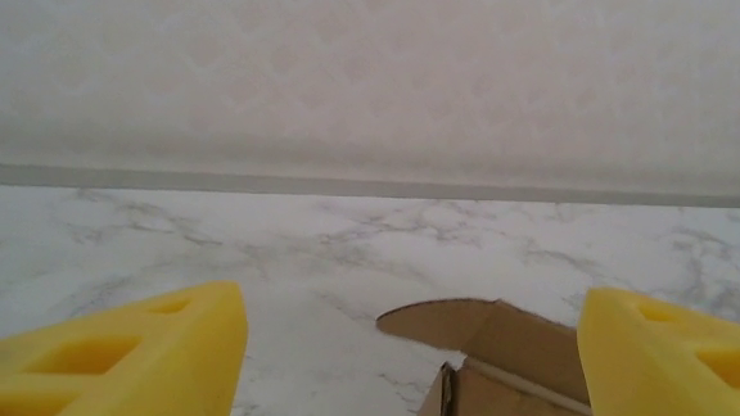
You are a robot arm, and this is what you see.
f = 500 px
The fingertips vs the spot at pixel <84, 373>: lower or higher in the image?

higher

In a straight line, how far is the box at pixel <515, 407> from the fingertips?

12.7cm

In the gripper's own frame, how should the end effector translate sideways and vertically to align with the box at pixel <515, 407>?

right: 3.9cm and down: 10.8cm

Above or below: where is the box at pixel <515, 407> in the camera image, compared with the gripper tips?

below

